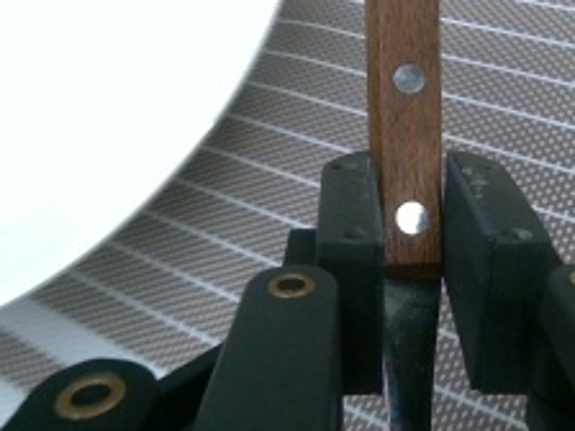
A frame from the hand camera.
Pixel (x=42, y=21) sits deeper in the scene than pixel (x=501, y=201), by 0.14 meters.
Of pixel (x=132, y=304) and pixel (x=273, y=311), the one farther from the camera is pixel (x=132, y=304).
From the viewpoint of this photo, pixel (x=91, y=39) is 0.21 meters away.
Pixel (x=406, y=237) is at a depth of 0.09 meters.
